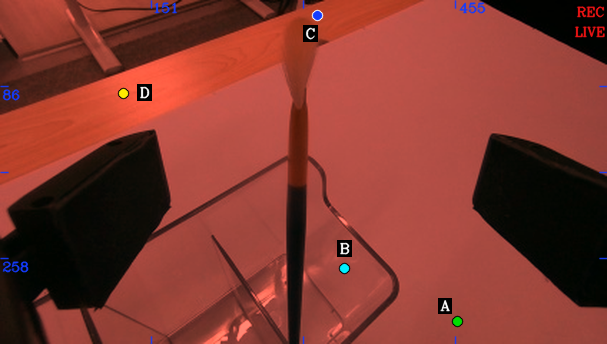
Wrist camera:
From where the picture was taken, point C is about 412 millimetres away.
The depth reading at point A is 186 millimetres.
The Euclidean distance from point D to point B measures 262 millimetres.
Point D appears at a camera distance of 298 millimetres.
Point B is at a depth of 197 millimetres.
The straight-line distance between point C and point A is 382 millimetres.
